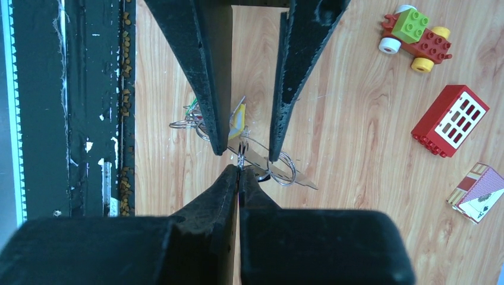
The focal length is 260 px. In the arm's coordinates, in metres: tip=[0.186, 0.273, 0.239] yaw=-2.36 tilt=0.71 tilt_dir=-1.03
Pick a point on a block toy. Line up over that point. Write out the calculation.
Block toy: at (457, 110)
Going straight down, the gripper lands at: (215, 125)
Offset right in the image ~ 0.364 m
Offset up in the image ~ 0.016 m
Image right, in the arm's axes = (cos(yaw), sin(yaw)) = (cos(-2.36), sin(-2.36)) = (-0.710, -0.704)
Image up, in the arm's axes = (-sin(yaw), cos(yaw)) = (0.704, -0.710)
Move = offset right * image right + offset up * image up = 0.364 * (-0.710, -0.704) + 0.016 * (0.704, -0.710) = (-0.247, -0.268) m
New position = tip + move = (0.186, 0.273) + (-0.247, -0.268) = (-0.061, 0.005) m
Distance to move = sqrt((-0.247)**2 + (-0.268)**2) = 0.364 m
Lined up before the move (within 0.02 m)? 0.364 >= 0.02, so no
